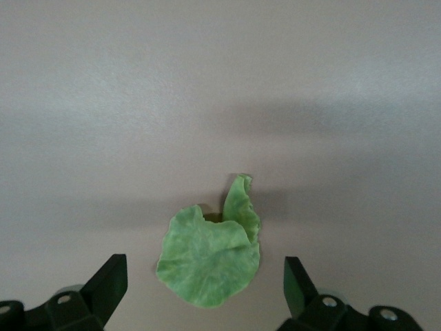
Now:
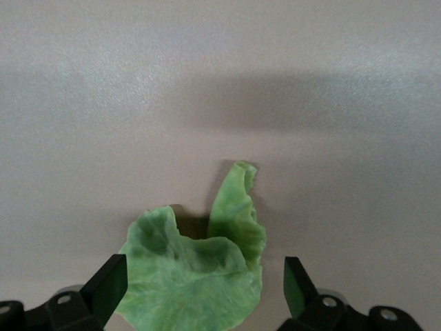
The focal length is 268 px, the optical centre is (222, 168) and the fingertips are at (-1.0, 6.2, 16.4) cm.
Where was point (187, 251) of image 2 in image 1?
[209, 233]
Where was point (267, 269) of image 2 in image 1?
[262, 245]
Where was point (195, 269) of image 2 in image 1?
[214, 246]
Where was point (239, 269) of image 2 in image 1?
[243, 243]
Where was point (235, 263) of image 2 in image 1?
[240, 239]
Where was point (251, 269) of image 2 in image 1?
[252, 245]
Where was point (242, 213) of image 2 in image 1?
[244, 206]
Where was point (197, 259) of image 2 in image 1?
[216, 238]
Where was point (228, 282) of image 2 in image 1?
[237, 254]
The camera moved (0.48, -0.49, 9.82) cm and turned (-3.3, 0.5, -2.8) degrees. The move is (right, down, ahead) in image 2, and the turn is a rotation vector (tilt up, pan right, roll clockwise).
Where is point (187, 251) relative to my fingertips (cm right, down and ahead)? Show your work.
In image 1: (209, 233)
Lens distortion: small
Without the rotation = (209, 233) rotated by (3.3, -0.5, 2.8) degrees = (204, 216)
Disparity in y = 216 − 251 = -35 px
Pixels from centre = 216 − 168 = 48 px
Depth = (focal length × move down − pixels from centre × move ahead) / disparity = (268 × (-0.49) − 48 × 9.82) / (-35) = (-131.32 − 471.36) / (-35) = -602.68 / (-35) = 17.2 cm
Right of the camera = (x − centre x) × depth / focal length = (187 − 222) × 17.2 / 268 = -2.2 cm
Down from the camera = (y − centre y) × depth / focal length = (251 − 168) × 17.2 / 268 = 5.3 cm
From the fingertips = (right, down, depth) − fingertips = (-2.2, 5.3, 17.2) − (-1.0, 6.2, 16.4) = (-1.2, -0.9, 0.8) cm
Between the fingers? maybe
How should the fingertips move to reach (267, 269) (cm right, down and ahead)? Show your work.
In image 1: (262, 245)
Lens distortion: small
Without the rotation = (262, 245) rotated by (3.3, -0.5, 2.8) degrees = (256, 230)
Disparity in y = 230 − 269 = -39 px
Pixels from centre = 230 − 168 = 62 px
Depth = (focal length × move down − pixels from centre × move ahead) / disparity = (268 × (-0.49) − 62 × 9.82) / (-39) = (-131.32 − 608.84) / (-39) = -740.16 / (-39) = 19.0 cm
Right of the camera = (x − centre x) × depth / focal length = (267 − 222) × 19.0 / 268 = 3.2 cm
Down from the camera = (y − centre y) × depth / focal length = (269 − 168) × 19.0 / 268 = 7.2 cm
From the fingertips = (right, down, depth) − fingertips = (3.2, 7.2, 19.0) − (-1.0, 6.2, 16.4) = (4.2, 1.0, 2.6) cm
Between the fingers? no
